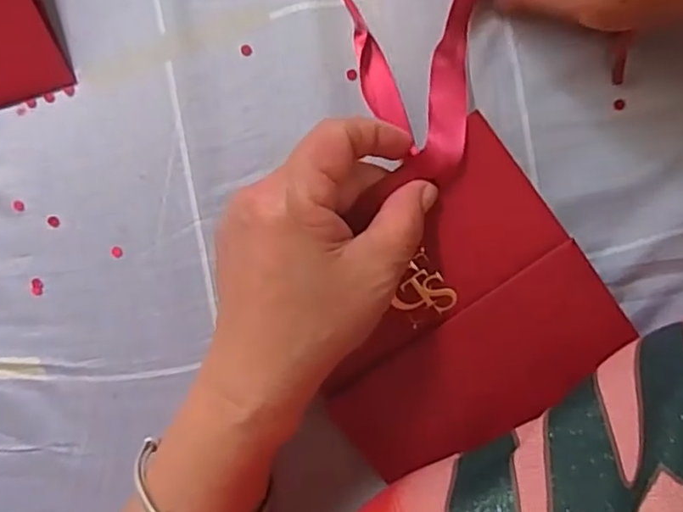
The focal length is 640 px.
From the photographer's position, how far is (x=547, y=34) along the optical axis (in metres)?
0.292

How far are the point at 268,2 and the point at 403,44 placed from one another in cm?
6.8

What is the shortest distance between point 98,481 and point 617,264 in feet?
0.923

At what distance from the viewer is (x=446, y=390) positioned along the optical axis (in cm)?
29.1

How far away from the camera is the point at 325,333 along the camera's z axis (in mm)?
238

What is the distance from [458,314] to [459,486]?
75 mm

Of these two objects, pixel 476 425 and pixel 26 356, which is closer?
pixel 476 425

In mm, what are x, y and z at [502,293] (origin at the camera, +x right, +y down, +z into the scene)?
(73, 17, 286)

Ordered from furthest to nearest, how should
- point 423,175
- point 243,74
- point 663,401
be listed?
point 243,74 > point 423,175 > point 663,401

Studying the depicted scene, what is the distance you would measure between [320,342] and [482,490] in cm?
8.8

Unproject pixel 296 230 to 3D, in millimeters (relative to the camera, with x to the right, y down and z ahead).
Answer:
(-16, -9, 235)

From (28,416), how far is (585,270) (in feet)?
0.942

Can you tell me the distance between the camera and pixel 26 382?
337 millimetres

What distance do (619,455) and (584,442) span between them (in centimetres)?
1.5

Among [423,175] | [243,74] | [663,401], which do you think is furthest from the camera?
[243,74]

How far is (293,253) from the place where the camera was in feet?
0.771

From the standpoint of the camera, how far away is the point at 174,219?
320mm

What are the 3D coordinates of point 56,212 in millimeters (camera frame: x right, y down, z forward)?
(-143, -22, 328)

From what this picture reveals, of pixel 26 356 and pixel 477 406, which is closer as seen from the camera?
pixel 477 406

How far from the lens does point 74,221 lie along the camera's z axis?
32.8cm

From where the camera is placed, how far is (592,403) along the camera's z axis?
9.90 inches

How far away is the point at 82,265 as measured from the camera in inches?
12.89

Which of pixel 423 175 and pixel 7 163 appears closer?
pixel 423 175
